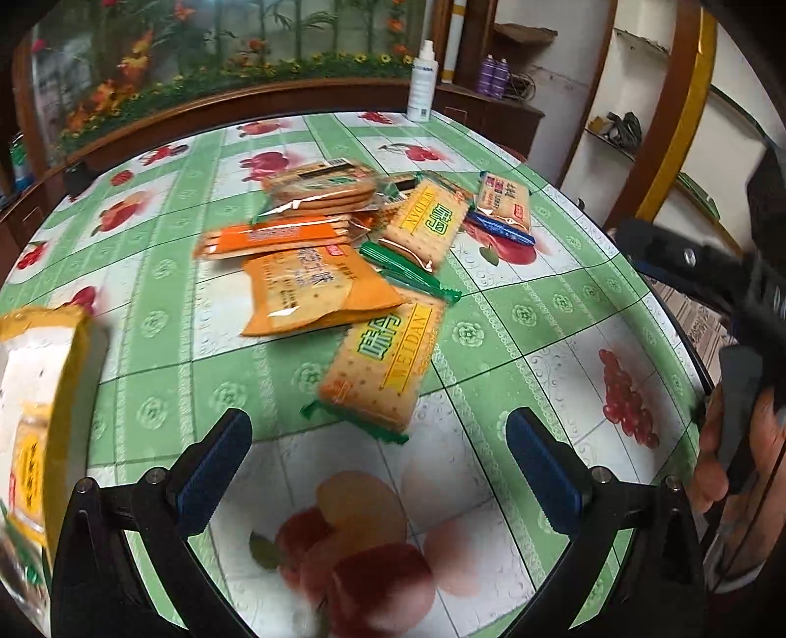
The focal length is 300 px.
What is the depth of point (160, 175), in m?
0.31
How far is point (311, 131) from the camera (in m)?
0.41
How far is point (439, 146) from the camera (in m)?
0.41
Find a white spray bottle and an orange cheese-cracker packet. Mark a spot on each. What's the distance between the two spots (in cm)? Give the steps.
White spray bottle: pixel (424, 65), depth ≈ 38.8 cm
Orange cheese-cracker packet: pixel (320, 286), depth ≈ 14.7 cm
Offset in the image plane ≈ 45.1 cm
Depth offset = 38.8 - 14.7 = 24.1 cm
Total distance = √(offset in the image plane² + depth offset²) = √(45.1² + 24.1²) = 51.1 cm
